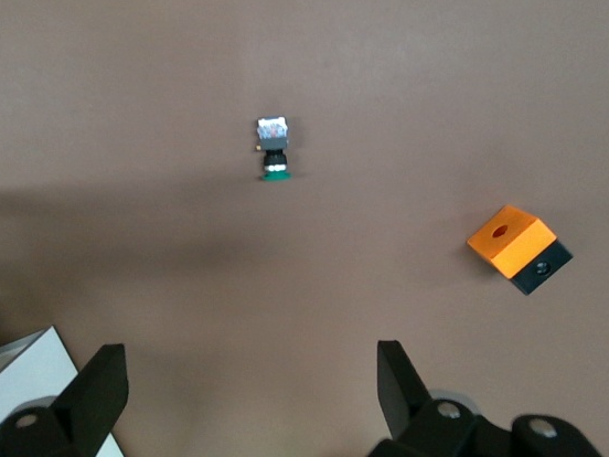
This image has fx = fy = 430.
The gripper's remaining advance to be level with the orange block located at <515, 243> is 32.1 centimetres.
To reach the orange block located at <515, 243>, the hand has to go right.
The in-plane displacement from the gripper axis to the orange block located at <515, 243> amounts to 28.5 centimetres to the right and 3.5 centimetres down.
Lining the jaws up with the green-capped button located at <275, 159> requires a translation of 0.8 centimetres to the right and 5.9 centimetres up.
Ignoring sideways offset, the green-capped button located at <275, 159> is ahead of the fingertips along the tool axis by 37.5 centimetres.
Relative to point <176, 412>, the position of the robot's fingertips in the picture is higher.
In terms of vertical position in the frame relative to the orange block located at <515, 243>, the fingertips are further down.
